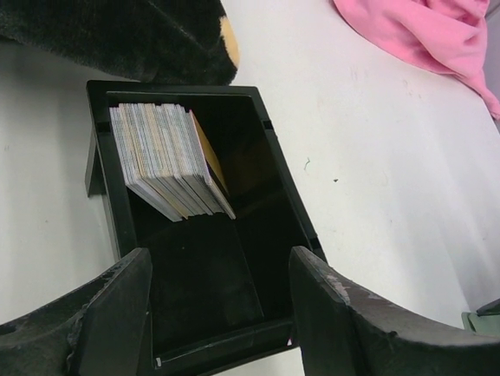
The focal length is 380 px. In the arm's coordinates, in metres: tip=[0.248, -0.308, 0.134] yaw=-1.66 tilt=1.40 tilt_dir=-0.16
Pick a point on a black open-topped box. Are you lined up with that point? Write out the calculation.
Black open-topped box: pixel (220, 310)
Going straight down, the gripper lands at: (150, 320)
Offset right in the picture ~ 0.049 m
Offset up in the picture ~ 0.010 m
Picture right, in the arm's axes = (cos(yaw), sin(yaw)) = (cos(-1.66), sin(-1.66)) = (-0.089, -0.996)
Picture up, in the arm's axes = (-sin(yaw), cos(yaw)) = (0.996, -0.089)
Move = offset right * picture right + offset up * picture up = 0.049 * (-0.089, -0.996) + 0.010 * (0.996, -0.089) = (0.006, -0.050) m
Target = tip + move = (0.248, -0.308) + (0.006, -0.050) = (0.254, -0.358) m
Length of the move = sqrt(0.006**2 + (-0.050)**2) = 0.050 m
Lined up (within 0.02 m)? 0.050 >= 0.02, so no
